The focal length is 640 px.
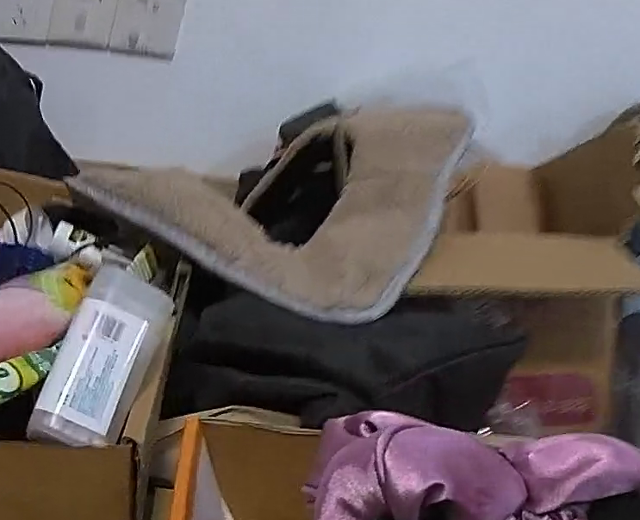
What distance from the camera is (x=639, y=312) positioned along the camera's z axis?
533 millimetres

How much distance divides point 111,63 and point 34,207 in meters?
0.33

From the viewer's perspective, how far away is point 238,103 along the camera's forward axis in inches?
31.89

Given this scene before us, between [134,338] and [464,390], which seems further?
[464,390]

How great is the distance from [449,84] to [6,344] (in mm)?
623

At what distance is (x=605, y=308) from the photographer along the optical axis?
51.3 cm

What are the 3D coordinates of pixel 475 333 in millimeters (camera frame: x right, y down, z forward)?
(94, 44, 381)

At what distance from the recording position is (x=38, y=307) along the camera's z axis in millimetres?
346

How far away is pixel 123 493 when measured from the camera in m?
0.26

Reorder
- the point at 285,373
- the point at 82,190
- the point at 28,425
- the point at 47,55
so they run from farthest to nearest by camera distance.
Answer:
1. the point at 47,55
2. the point at 82,190
3. the point at 285,373
4. the point at 28,425

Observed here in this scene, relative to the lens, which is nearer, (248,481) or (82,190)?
(248,481)

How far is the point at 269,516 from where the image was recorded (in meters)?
0.31

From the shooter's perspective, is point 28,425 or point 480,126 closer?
point 28,425

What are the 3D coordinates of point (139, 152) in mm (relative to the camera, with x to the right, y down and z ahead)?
(-238, -146, 822)

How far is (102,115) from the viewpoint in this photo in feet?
2.62

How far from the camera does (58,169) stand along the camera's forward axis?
0.62 m

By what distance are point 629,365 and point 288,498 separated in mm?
356

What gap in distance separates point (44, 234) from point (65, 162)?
17.1 cm

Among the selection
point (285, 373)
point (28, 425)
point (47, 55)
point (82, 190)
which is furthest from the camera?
point (47, 55)

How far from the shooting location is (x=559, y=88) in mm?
825

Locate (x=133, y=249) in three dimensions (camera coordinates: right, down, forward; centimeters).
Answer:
(-13.9, -1.1, 46.7)

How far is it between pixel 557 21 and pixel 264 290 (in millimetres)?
623

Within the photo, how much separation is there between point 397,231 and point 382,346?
123 mm
